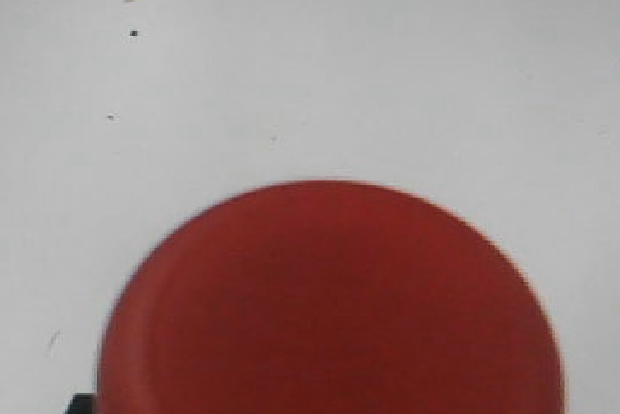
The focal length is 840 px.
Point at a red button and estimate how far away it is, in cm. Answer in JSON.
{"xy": [332, 373], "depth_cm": 7.5}
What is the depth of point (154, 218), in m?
0.17
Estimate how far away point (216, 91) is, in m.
0.19
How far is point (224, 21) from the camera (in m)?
0.21
